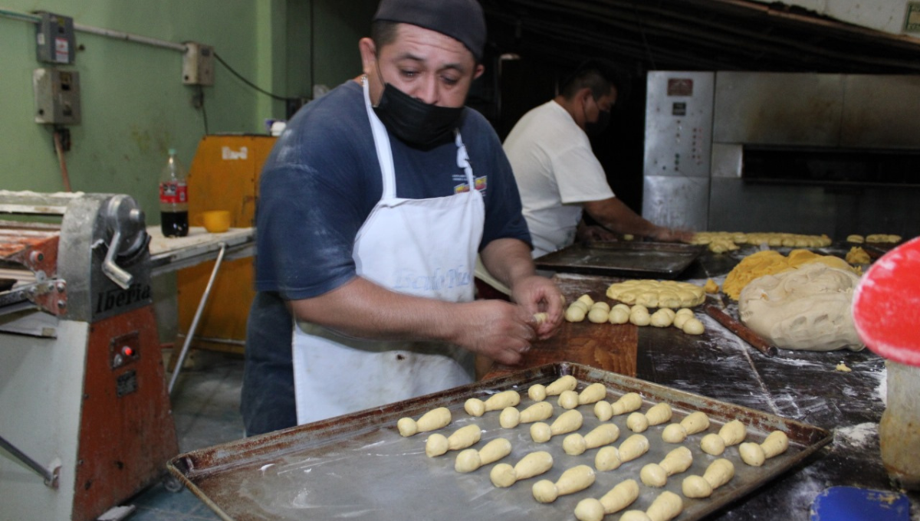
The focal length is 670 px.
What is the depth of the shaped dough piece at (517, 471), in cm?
122.4
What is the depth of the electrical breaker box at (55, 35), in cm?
367.0
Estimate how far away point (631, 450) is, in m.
1.309
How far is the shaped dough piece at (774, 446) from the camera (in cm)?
126.9
